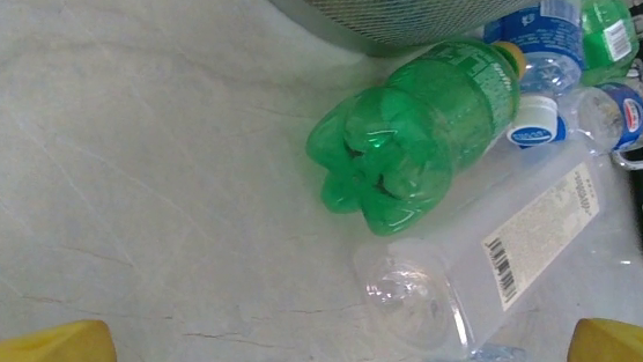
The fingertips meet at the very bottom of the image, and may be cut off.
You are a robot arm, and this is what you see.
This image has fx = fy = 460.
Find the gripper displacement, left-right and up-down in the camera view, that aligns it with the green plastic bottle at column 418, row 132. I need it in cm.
right: 3 cm and up: 1 cm

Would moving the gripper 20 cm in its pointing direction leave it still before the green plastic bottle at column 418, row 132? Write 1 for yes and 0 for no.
0

